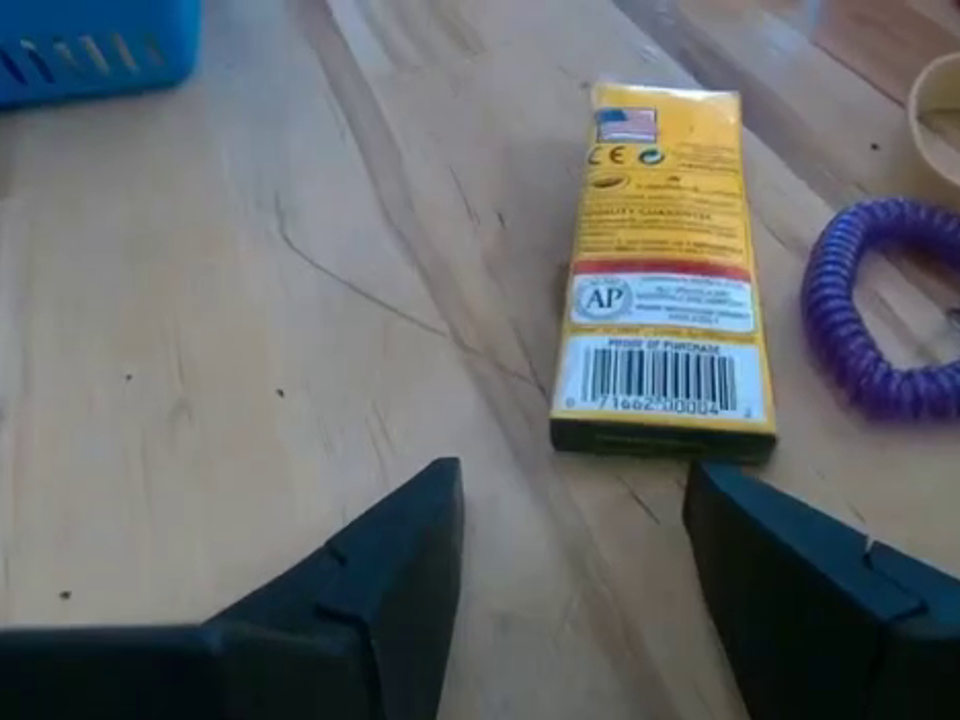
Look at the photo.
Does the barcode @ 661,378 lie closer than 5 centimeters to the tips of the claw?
Yep
